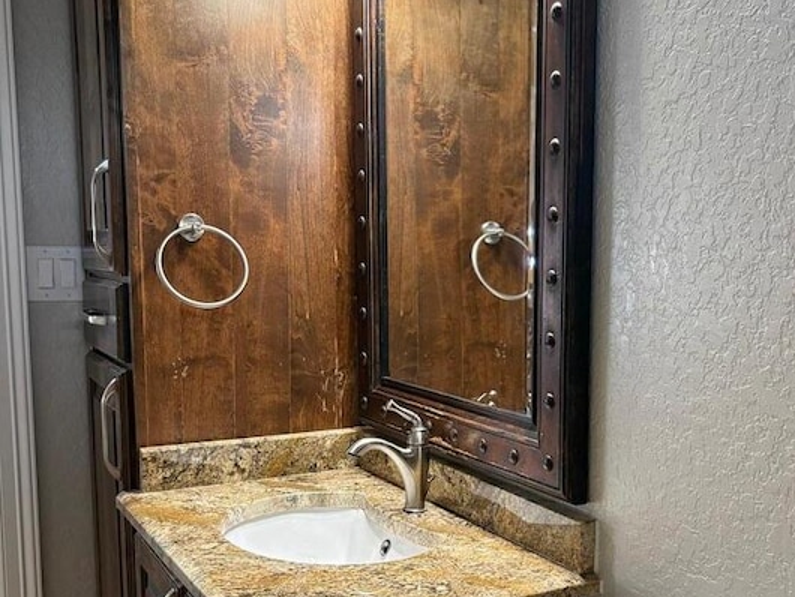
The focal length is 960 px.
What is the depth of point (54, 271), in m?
2.154
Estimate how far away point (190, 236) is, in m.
1.828
